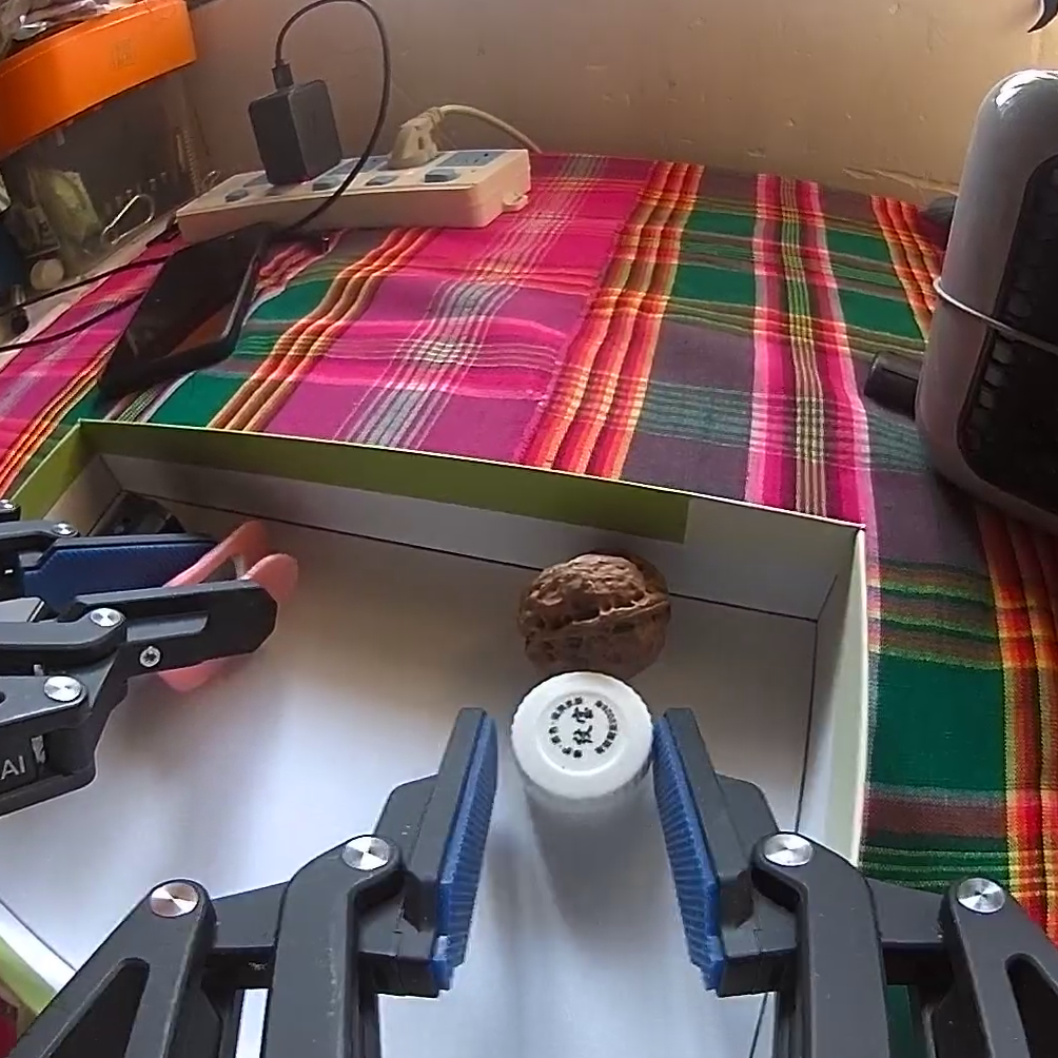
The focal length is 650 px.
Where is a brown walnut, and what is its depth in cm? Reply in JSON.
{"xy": [595, 613], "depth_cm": 12.7}
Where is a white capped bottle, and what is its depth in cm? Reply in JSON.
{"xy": [582, 735], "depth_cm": 11.5}
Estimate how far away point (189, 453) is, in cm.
16.8
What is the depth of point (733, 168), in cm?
38.9
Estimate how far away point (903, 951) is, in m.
0.061
